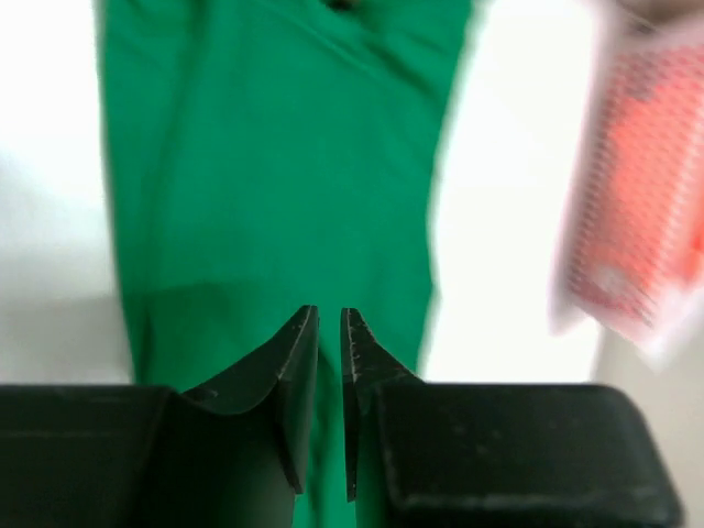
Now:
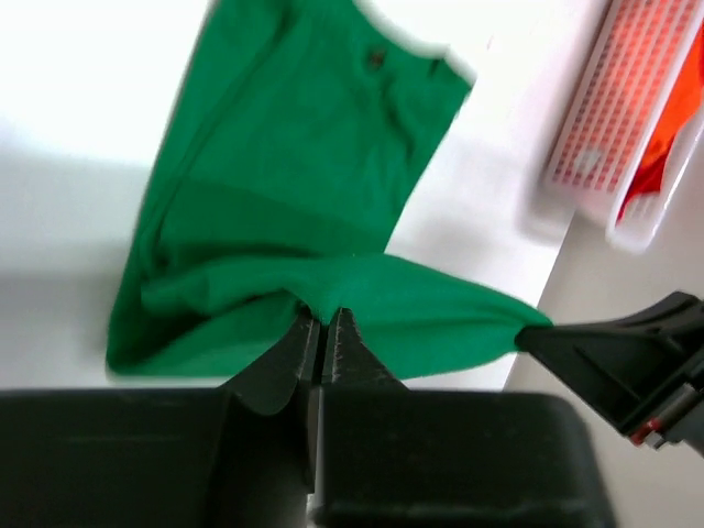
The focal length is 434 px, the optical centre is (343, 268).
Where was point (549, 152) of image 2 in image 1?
[566, 253]
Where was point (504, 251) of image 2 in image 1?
[536, 361]
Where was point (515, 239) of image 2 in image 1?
[546, 343]
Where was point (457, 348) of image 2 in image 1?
out of view
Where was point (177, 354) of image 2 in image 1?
out of view
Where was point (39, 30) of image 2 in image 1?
out of view
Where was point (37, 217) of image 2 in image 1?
out of view
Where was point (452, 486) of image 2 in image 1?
on the gripper
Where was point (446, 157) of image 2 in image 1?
[448, 353]
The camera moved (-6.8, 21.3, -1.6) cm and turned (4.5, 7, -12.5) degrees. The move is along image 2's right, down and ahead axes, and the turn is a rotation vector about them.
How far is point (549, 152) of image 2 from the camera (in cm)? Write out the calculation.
Same point in image 1: (566, 253)
Lens distortion: small
Corrected for the turn = (566, 253) rotated by (-4.5, -7, 12.5) degrees = (498, 328)
Shift in y = 328 − 152 = 176 px
Pixels from centre = 328 − 268 = 60 px
Depth = (focal length × move down − pixels from centre × move ahead) / shift = (434 × 21.3 − 60 × (-1.6)) / 176 = (9244.2 − (-96)) / 176 = 9340.2 / 176 = 53.1 cm
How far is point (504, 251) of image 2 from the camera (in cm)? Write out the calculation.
Same point in image 1: (536, 361)
Lens distortion: small
Corrected for the turn = (536, 361) rotated by (-4.5, -7, 12.5) degrees = (452, 426)
Shift in y = 426 − 251 = 175 px
Pixels from centre = 426 − 268 = 158 px
Depth = (focal length × move down − pixels from centre × move ahead) / shift = (434 × 21.3 − 158 × (-1.6)) / 175 = (9244.2 − (-252.8)) / 175 = 9497 / 175 = 54.3 cm
